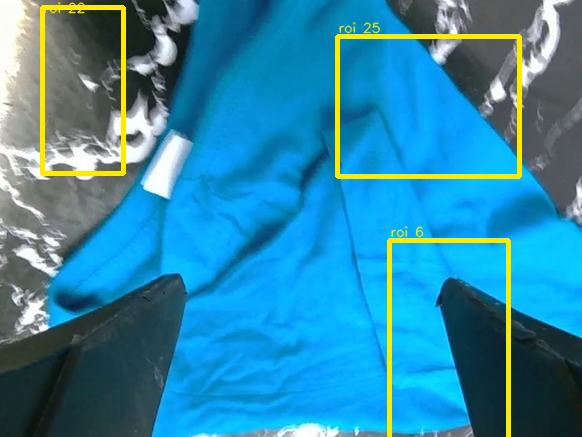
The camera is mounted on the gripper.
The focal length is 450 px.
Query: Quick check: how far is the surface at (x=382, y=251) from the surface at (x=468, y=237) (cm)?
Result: 5.0 centimeters.
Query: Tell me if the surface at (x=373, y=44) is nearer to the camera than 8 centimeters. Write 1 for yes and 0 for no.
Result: 0
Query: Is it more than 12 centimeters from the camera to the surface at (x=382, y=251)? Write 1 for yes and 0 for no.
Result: 1
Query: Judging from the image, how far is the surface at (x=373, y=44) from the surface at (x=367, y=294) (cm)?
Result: 12.0 centimeters.
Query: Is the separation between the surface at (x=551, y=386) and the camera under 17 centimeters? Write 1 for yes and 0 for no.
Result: 1
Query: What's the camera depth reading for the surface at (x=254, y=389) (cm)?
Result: 23.9 centimeters.
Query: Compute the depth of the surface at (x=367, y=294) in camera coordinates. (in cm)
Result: 22.6 centimeters.
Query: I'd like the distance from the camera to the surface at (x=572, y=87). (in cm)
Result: 21.5 centimeters.
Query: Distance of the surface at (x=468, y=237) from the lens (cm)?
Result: 22.6 centimeters.
